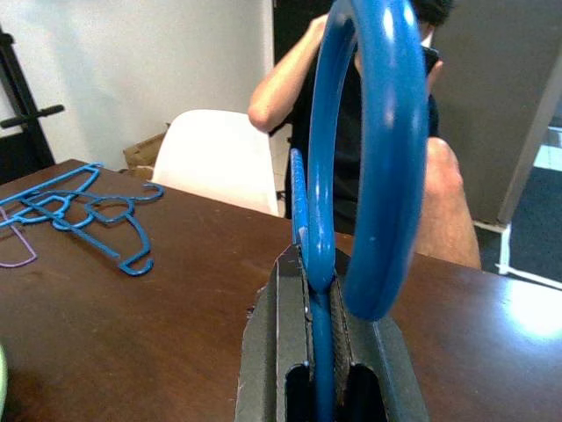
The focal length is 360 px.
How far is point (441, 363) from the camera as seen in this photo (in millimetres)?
344

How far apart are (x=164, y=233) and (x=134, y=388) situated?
0.829 ft

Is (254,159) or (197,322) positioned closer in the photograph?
(197,322)

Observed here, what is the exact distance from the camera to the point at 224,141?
788 millimetres

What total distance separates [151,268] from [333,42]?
44.5 centimetres

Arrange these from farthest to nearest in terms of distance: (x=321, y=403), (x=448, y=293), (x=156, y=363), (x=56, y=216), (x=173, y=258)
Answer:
(x=56, y=216) > (x=173, y=258) > (x=448, y=293) > (x=156, y=363) > (x=321, y=403)

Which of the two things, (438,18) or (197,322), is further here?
(438,18)

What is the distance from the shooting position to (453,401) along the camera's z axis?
31.3cm

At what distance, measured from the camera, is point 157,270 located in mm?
471

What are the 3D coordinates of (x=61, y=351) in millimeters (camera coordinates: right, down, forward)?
(-224, 150, 367)

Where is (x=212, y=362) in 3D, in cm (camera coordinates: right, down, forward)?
(-6.5, 15.2, 34.6)

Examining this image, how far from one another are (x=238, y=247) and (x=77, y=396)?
0.820 feet

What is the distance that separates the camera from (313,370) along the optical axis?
6.7 cm

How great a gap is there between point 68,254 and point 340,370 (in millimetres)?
535

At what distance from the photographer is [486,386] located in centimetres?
32.3

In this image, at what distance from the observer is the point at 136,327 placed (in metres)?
0.392

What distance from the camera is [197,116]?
82.1 centimetres

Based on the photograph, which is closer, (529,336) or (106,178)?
(529,336)

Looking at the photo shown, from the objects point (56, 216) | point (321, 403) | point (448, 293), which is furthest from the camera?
point (56, 216)

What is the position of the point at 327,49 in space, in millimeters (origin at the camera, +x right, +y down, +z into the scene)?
(12, -40, 92)

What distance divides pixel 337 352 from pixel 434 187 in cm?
49.7

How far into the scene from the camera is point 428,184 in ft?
1.718

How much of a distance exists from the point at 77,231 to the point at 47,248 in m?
0.045
